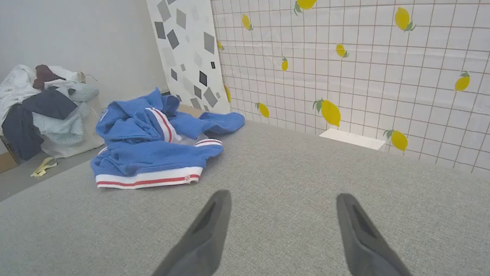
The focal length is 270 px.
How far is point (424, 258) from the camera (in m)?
0.218
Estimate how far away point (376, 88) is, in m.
0.815
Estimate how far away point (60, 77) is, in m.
1.206
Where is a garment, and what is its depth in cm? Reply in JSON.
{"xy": [141, 161], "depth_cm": 33.5}
